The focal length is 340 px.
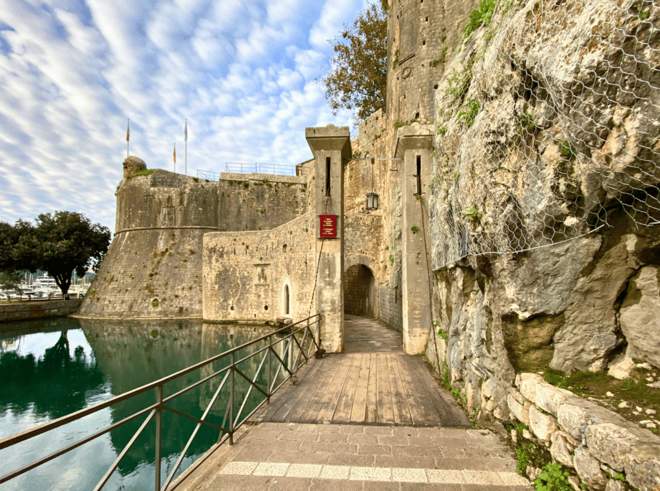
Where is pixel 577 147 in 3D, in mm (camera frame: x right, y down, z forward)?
(1606, -634, 2232)

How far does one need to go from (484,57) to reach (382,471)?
13.3 feet

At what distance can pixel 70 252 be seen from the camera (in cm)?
2358

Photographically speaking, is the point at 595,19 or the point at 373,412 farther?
the point at 373,412

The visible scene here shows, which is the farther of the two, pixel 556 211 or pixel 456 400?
pixel 456 400

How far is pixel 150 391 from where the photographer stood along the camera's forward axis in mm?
9445

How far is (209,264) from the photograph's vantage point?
60.8ft

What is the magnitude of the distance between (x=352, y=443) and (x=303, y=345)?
260 centimetres

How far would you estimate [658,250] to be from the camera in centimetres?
209

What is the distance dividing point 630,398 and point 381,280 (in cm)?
1178

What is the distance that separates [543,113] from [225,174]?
75.7ft

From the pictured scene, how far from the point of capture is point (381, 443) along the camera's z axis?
3180mm

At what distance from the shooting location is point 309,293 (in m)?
12.8

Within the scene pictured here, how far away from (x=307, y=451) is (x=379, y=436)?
28.9 inches

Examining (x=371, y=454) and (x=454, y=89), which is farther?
(x=454, y=89)

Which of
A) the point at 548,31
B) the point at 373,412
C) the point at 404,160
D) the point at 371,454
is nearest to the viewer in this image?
the point at 548,31

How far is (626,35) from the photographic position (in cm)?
183

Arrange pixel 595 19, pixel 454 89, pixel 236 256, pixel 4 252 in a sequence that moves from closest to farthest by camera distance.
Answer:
pixel 595 19
pixel 454 89
pixel 236 256
pixel 4 252

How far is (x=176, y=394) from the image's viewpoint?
2664 millimetres

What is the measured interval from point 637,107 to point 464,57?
132 inches

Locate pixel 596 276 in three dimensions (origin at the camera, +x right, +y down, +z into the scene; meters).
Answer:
(1.86, 0.22, 2.39)

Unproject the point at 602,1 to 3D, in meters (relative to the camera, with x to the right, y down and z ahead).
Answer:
(1.58, -1.41, 1.99)

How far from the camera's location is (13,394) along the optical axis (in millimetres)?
9523
